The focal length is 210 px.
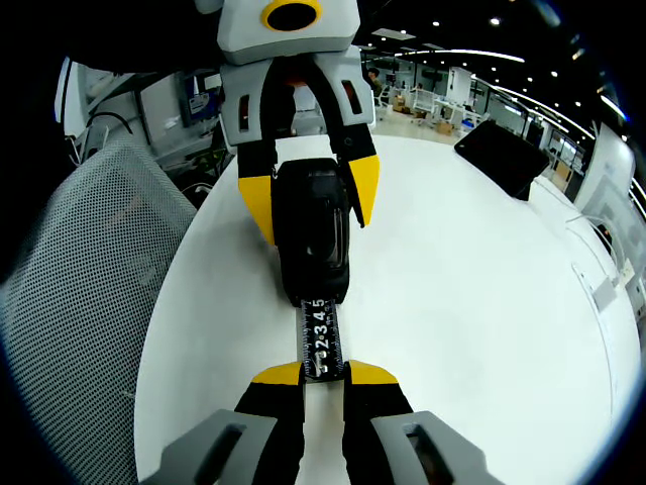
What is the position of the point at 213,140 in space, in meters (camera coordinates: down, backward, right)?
(-0.580, -0.856, -0.561)

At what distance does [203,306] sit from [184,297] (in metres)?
0.026

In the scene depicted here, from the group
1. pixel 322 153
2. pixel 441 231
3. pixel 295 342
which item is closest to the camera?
pixel 295 342

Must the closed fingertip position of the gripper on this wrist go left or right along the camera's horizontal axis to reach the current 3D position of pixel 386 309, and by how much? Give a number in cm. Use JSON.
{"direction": "right", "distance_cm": 4.3}

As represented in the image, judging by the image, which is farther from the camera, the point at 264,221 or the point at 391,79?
the point at 391,79

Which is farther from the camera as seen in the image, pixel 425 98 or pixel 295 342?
pixel 425 98

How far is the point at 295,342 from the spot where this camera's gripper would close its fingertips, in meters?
0.029

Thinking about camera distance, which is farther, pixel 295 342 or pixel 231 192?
pixel 231 192

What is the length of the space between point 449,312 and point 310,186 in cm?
14.3

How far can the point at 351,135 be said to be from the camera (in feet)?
0.397

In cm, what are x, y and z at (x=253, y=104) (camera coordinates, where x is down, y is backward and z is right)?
(-9.4, -10.3, -4.4)

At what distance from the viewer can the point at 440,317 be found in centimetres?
14.7

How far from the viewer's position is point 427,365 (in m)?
0.123

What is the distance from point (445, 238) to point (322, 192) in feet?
0.524

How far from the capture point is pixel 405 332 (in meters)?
0.142

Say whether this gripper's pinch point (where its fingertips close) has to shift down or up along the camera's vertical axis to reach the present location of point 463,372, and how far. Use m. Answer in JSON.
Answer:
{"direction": "down", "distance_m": 0.022}

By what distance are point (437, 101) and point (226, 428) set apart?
4.801m

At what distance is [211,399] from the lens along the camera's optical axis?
0.353ft

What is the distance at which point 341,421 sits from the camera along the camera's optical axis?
10.1cm

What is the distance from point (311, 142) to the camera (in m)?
0.433

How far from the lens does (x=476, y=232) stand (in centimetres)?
21.2

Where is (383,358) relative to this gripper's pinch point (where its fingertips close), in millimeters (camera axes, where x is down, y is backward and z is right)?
(7, -5, 35)

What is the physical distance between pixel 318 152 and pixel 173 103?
2445mm

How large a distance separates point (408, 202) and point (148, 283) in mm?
328

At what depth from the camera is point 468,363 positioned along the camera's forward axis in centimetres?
11.8

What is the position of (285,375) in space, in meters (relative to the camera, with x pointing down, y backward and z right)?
(0.054, -0.086, -0.018)

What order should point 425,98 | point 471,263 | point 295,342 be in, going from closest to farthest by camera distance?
1. point 295,342
2. point 471,263
3. point 425,98
